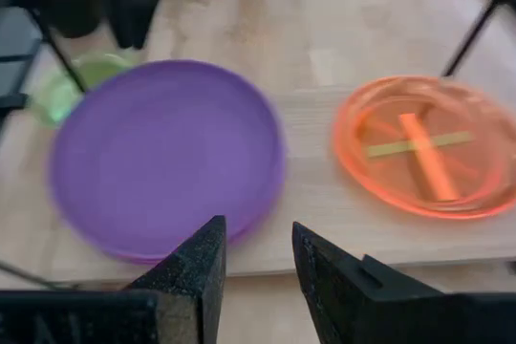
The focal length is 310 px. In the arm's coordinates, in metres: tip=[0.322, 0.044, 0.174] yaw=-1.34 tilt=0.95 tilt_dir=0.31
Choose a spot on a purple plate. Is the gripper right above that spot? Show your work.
Purple plate: at (165, 152)
Spot straight below the gripper: (262, 313)
Offset right in the picture ~ -0.079 m
Offset up in the picture ~ 0.124 m
Picture right, in the arm's axes = (cos(yaw), sin(yaw)) = (cos(-1.34), sin(-1.34)) = (0.229, -0.973)
Picture up, in the arm's axes = (-sin(yaw), cos(yaw)) = (0.973, 0.229)
Move = offset right * picture right + offset up * picture up = -0.079 * (0.229, -0.973) + 0.124 * (0.973, 0.229) = (0.103, 0.105) m
Goal = tip + move = (0.322, 0.044) + (0.103, 0.105) = (0.425, 0.149) m
Distance to move = sqrt(0.103**2 + 0.105**2) = 0.147 m
Lined up (within 0.02 m)? 0.147 >= 0.02, so no
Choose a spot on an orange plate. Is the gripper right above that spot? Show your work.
Orange plate: at (386, 174)
Spot straight below the gripper: (262, 313)
Offset right in the picture ~ 0.113 m
Offset up in the picture ~ 0.103 m
Picture right, in the arm's axes = (cos(yaw), sin(yaw)) = (cos(-1.34), sin(-1.34)) = (0.229, -0.973)
Picture up, in the arm's axes = (-sin(yaw), cos(yaw)) = (0.973, 0.229)
Move = offset right * picture right + offset up * picture up = 0.113 * (0.229, -0.973) + 0.103 * (0.973, 0.229) = (0.126, -0.086) m
Goal = tip + move = (0.322, 0.044) + (0.126, -0.086) = (0.448, -0.042) m
Distance to move = sqrt(0.126**2 + (-0.086)**2) = 0.153 m
Lined up (within 0.02 m)? 0.153 >= 0.02, so no
